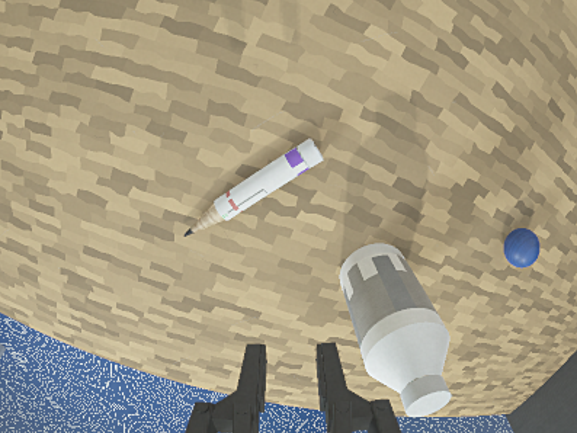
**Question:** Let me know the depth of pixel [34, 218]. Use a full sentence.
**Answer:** From the look of it, pixel [34, 218] is 23.9 cm from the camera.

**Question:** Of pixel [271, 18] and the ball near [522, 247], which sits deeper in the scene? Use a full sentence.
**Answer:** Out of pixel [271, 18] and the ball near [522, 247], the one further from the camera is the ball near [522, 247].

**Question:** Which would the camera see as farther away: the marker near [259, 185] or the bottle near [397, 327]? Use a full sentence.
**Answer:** Looking at the marker near [259, 185] and the bottle near [397, 327], the one further back is the marker.

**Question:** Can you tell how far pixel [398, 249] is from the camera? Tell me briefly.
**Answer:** Pixel [398, 249] lies at roughly 27.6 cm from the camera.

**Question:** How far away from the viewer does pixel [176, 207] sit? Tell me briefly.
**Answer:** Looking through the camera, pixel [176, 207] is about 24.6 cm away.

